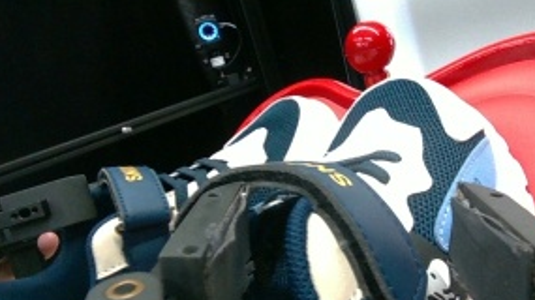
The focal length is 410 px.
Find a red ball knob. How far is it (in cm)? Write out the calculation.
Pixel: (368, 45)
Endpoints: (350, 61), (392, 40)
Size in pixels = sqrt((392 - 350)^2 + (61 - 40)^2) = 47 px
Actual size: about 2.8 cm
Depth = focal length * actual size / size in pixels = 410 * 2.8 / 47 = 24.4 cm
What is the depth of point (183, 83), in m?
1.23
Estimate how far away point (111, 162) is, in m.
1.10
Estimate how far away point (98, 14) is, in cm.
106.8
